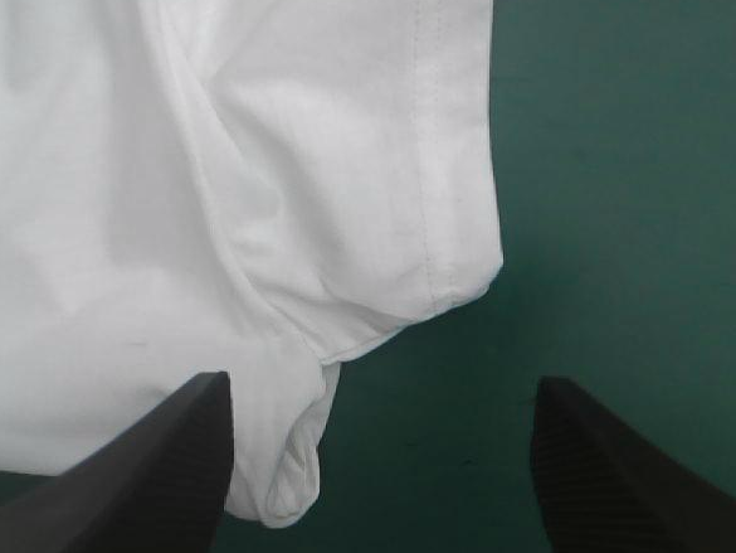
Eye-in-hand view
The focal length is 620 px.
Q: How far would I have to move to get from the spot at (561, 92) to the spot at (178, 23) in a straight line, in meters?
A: Around 0.124 metres
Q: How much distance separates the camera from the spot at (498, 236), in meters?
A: Around 0.198 metres
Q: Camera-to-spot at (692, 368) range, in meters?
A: Around 0.203 metres
